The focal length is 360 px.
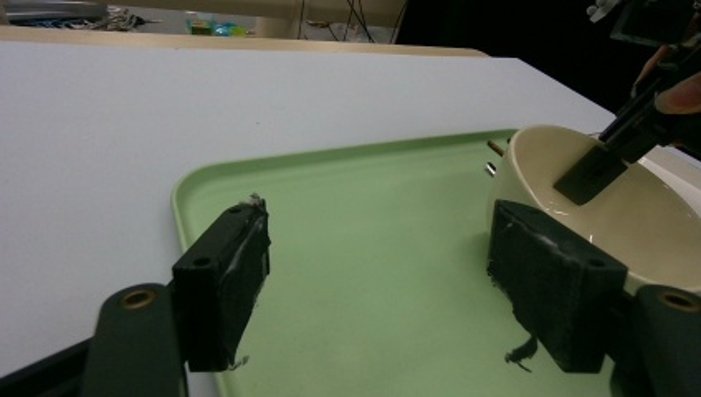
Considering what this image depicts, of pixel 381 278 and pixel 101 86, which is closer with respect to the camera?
pixel 381 278

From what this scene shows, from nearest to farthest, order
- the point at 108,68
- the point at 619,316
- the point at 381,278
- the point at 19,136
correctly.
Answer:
1. the point at 619,316
2. the point at 381,278
3. the point at 19,136
4. the point at 108,68

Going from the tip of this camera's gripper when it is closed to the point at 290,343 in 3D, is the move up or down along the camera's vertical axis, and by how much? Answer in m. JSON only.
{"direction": "down", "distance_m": 0.064}

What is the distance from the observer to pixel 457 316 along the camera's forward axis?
0.680 feet

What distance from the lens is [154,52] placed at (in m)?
0.388

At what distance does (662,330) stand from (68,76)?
0.416 m

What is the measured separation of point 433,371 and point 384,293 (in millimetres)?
49

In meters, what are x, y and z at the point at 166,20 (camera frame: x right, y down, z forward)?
(-1.051, -1.019, 2.043)

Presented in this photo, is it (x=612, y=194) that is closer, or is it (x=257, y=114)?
(x=612, y=194)

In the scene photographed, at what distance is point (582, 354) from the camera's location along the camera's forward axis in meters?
0.069

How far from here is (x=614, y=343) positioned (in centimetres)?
6.4

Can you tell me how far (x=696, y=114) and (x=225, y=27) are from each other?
233.3cm

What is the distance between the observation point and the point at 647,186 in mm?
237

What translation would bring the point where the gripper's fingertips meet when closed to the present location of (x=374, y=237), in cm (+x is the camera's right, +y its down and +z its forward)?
(0.7, 2.0, 12.8)

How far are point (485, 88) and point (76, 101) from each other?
0.485m

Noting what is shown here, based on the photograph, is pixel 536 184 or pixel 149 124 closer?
pixel 536 184

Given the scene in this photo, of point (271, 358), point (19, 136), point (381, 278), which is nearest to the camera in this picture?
point (271, 358)

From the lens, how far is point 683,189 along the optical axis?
1.373ft

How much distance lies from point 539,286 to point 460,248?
179mm

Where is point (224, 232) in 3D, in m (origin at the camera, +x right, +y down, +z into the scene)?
(-0.029, 0.008, 0.082)

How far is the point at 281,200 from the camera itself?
0.248m

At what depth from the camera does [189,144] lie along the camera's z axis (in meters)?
0.278

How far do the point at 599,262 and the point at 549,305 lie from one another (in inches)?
0.52

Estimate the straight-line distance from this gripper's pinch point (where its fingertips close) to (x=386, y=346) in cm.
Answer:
10.0

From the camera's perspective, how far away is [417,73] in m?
0.503

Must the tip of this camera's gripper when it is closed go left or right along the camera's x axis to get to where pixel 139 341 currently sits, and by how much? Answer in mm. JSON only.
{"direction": "left", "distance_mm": 42}

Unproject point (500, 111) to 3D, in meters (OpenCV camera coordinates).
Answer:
(0.197, -0.112, 0.465)
